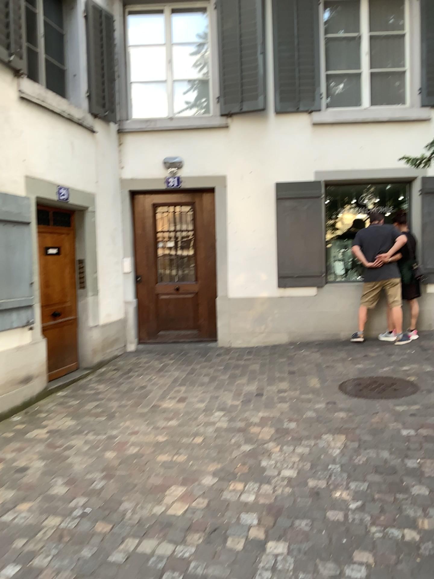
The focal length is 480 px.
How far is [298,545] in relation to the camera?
2.32m

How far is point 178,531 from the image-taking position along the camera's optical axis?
2.47 meters

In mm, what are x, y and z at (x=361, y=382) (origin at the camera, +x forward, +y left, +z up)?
(4574, -1362, -894)

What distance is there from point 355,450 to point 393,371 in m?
1.80

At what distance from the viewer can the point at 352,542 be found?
2322 millimetres

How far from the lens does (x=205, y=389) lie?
4.75m

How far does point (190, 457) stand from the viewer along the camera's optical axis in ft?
10.8

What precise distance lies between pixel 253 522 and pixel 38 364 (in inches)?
121

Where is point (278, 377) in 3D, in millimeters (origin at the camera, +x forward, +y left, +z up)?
(4957, -617, -923)

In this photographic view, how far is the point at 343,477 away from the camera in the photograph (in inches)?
114

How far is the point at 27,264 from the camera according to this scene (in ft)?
14.5

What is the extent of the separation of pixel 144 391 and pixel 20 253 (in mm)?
1776

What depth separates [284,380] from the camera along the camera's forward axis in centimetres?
487

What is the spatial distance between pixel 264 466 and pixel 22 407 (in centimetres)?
260

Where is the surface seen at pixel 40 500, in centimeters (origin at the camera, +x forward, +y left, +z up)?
(283, 104, -124)

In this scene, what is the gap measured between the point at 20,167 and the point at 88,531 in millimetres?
3348

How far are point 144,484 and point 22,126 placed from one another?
3.52 m

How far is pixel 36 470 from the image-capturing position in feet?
10.5
